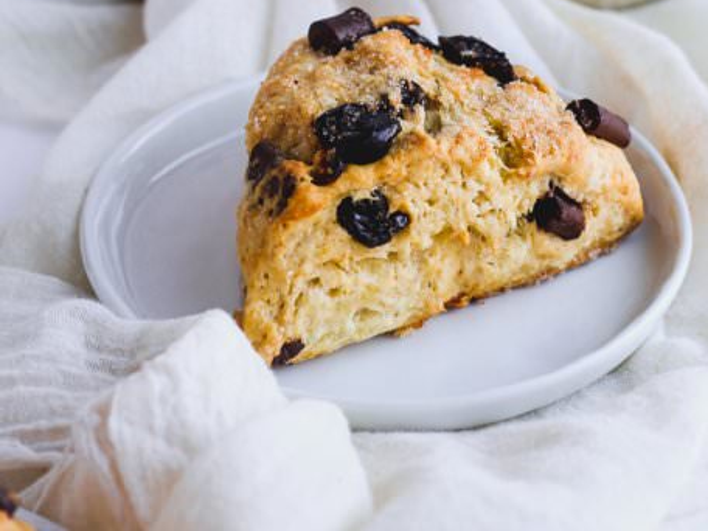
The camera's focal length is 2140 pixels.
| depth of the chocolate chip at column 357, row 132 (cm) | 49.3 |
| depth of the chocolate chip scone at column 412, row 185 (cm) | 49.4 |
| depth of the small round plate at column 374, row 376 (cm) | 48.9 |
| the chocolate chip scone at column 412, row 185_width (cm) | 9.4 |
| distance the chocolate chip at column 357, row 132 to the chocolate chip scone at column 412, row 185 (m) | 0.017 |
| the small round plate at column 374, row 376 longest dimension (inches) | 5.3 |
